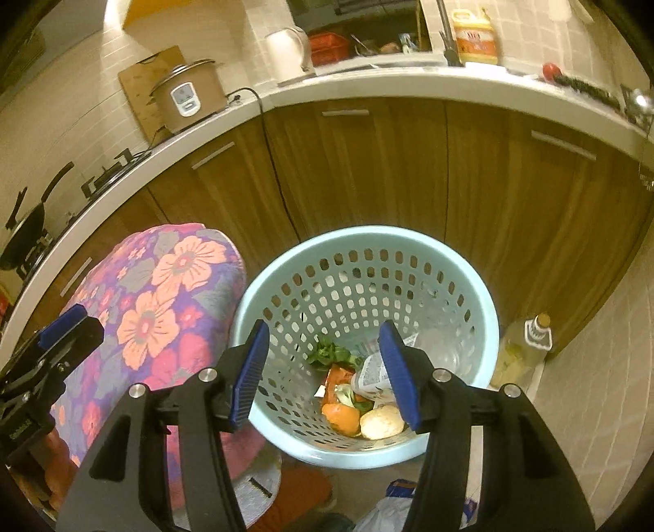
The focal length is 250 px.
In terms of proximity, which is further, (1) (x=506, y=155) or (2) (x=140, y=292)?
(1) (x=506, y=155)

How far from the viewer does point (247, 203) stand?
745mm

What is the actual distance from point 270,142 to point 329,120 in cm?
21.1

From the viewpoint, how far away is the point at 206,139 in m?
0.554

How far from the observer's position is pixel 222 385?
0.073 m

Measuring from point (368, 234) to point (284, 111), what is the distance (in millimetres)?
581

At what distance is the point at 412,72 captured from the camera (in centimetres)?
36.8

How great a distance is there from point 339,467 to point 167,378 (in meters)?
0.155

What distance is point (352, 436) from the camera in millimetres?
303

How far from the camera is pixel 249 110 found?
0.606 m

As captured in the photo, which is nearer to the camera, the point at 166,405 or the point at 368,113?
the point at 166,405

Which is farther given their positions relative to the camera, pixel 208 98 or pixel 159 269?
pixel 208 98

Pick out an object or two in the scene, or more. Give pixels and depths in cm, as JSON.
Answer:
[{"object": "rice cooker", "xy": [188, 96], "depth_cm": 61.0}, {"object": "flowered cloth", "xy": [163, 303], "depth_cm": 23.5}, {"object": "white kettle", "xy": [288, 51], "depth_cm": 65.5}, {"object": "orange wrapper", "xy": [336, 378], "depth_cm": 37.0}, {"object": "crumpled printed packet", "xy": [372, 374], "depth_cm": 27.4}, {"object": "counter", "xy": [368, 82], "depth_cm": 43.2}]

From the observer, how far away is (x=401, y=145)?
20.41 inches

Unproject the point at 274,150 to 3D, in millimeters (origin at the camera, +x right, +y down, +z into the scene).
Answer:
(-163, -365, 727)

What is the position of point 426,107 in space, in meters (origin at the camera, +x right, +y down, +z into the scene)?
(0.202, -0.321, 0.405)

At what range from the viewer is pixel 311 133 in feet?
2.194

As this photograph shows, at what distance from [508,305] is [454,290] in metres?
0.523
